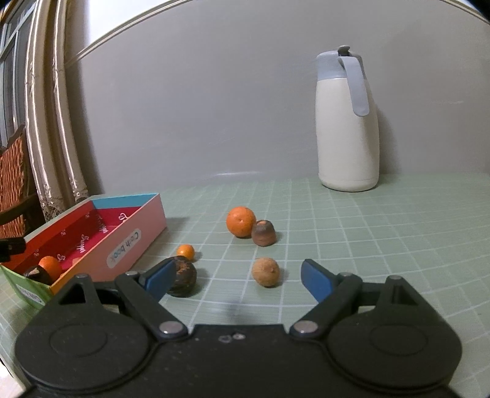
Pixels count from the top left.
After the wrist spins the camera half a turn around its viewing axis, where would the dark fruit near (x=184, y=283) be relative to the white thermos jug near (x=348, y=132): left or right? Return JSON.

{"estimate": "right"}

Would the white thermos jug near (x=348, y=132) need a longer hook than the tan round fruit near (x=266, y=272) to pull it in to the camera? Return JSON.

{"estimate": "yes"}

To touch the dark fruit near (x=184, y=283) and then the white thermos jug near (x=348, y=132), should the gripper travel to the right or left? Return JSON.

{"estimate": "right"}

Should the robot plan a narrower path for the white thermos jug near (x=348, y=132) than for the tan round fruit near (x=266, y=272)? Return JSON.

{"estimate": "no"}

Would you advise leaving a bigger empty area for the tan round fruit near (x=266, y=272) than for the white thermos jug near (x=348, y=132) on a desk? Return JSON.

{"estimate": "no"}

